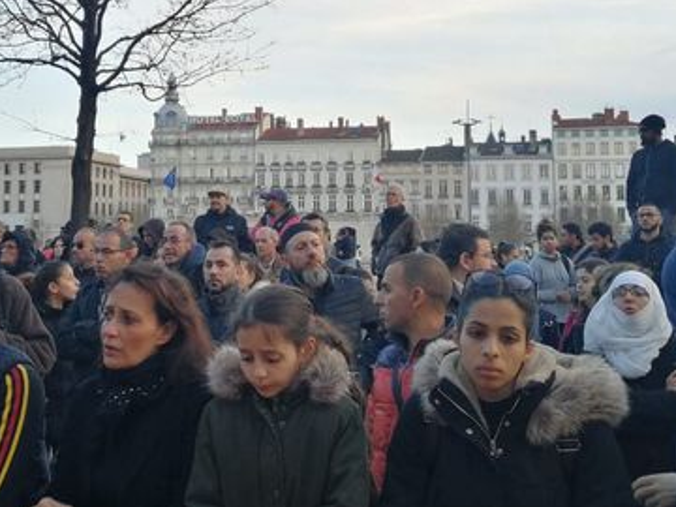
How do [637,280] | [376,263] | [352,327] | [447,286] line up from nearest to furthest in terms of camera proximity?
[447,286]
[637,280]
[352,327]
[376,263]

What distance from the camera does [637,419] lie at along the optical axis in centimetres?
406

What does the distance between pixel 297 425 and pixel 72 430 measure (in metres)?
0.89

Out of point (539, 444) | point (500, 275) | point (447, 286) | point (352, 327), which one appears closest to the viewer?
point (539, 444)

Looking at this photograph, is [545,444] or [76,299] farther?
[76,299]

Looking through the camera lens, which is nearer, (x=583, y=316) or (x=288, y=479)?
(x=288, y=479)

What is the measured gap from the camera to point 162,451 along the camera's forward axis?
10.3ft

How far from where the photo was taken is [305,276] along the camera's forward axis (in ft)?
21.9

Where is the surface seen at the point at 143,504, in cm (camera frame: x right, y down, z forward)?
(-69, 89, 311)

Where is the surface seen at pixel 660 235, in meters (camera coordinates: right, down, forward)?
(3.17, -0.18, 9.14)

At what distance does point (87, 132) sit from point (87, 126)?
0.07 meters

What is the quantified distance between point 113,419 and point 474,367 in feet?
4.24

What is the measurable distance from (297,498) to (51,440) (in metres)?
3.72

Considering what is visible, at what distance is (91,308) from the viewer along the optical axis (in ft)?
22.1

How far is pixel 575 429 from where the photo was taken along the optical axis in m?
2.81

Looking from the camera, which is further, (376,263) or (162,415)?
(376,263)

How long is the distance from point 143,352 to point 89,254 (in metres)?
5.48

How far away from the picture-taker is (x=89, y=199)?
1175 centimetres

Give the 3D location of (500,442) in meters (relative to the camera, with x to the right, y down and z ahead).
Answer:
(0.51, 0.59, 2.87)

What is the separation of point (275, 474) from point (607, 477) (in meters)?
1.03

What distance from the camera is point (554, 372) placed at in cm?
293

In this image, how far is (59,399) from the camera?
19.9 ft

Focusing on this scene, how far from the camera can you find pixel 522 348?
3031 mm
